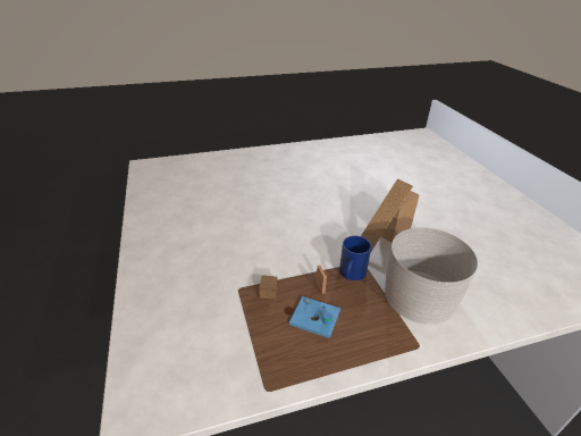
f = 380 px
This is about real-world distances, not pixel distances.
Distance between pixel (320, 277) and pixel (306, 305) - 7.8 cm
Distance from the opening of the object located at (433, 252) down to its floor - 13.9 cm
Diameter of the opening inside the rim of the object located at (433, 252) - 18.3 cm
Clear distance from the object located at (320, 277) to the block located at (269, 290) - 9.9 cm
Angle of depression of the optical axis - 36°
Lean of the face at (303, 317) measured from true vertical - 90°
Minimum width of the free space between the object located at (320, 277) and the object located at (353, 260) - 5.2 cm
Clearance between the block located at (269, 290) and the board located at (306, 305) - 5.9 cm
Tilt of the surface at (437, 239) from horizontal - 89°
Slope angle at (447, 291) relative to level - 89°
